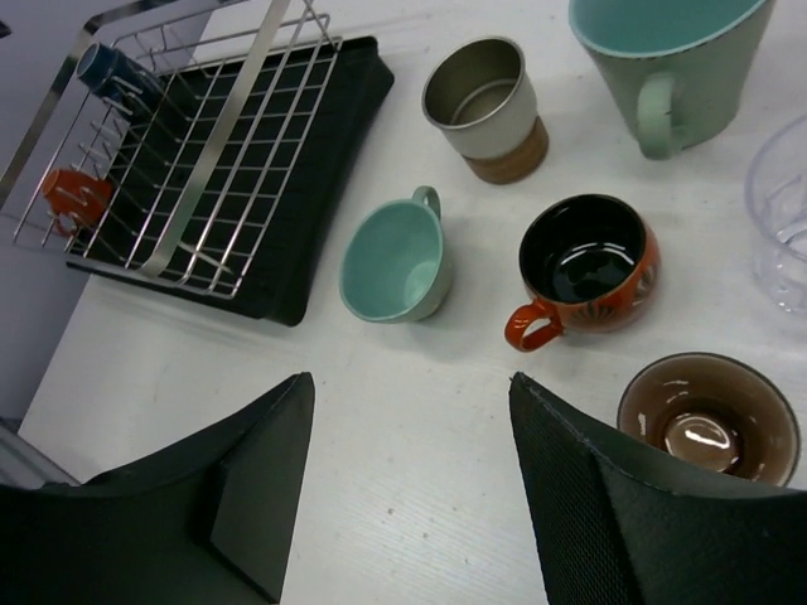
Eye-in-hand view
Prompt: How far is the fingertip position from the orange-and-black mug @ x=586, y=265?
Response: 214 millimetres.

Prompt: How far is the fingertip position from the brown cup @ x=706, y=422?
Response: 206 millimetres.

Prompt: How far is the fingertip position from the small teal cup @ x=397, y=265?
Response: 258 millimetres.

